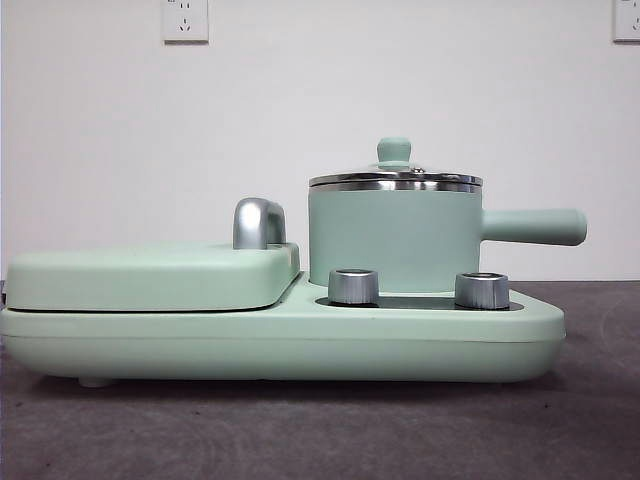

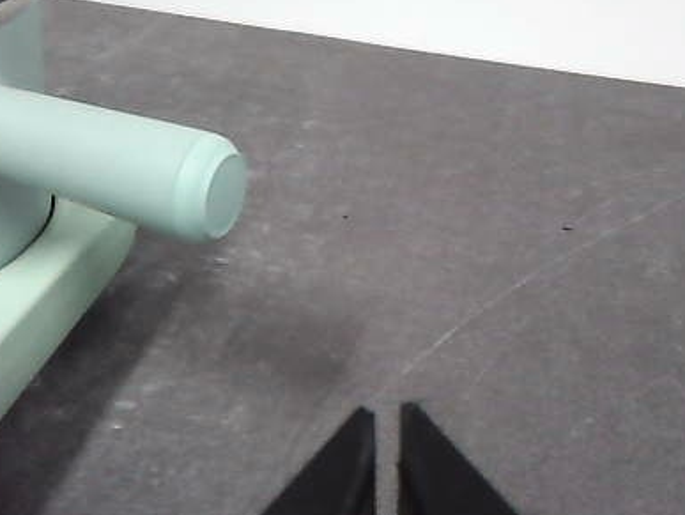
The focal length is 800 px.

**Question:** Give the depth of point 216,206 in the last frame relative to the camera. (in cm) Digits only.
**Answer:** 22.4

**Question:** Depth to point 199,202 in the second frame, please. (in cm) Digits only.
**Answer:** 21.7

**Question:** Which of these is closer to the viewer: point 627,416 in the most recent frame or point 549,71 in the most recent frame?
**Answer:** point 627,416 in the most recent frame

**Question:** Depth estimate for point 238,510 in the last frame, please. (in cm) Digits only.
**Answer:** 26.9

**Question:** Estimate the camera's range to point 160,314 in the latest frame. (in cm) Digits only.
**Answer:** 35.5

